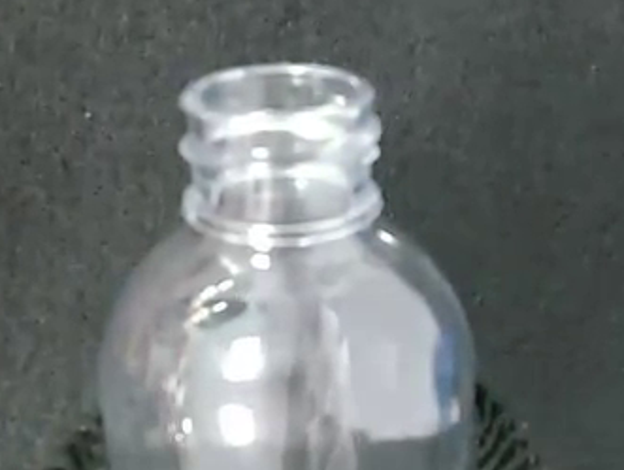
**How far off is pixel (x=66, y=231) from pixel (x=434, y=0)?
[A] 18 cm
[B] 9 cm**
[B] 9 cm

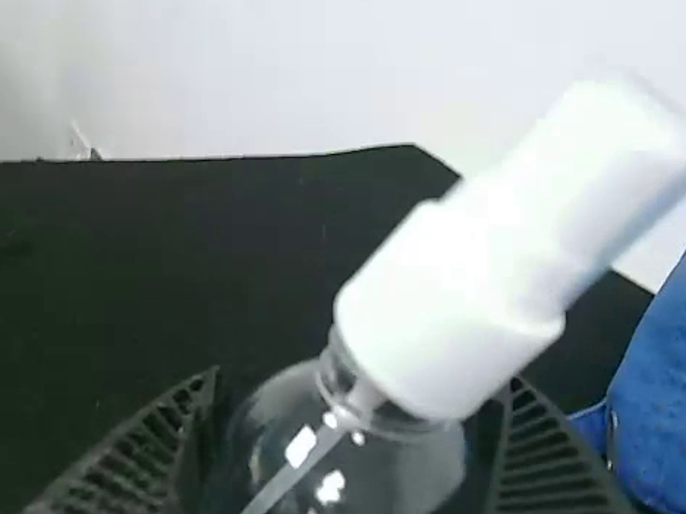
**How far off is pixel (x=134, y=230) from pixel (x=490, y=12)?
[A] 18 cm
[B] 10 cm
[C] 32 cm**
[C] 32 cm

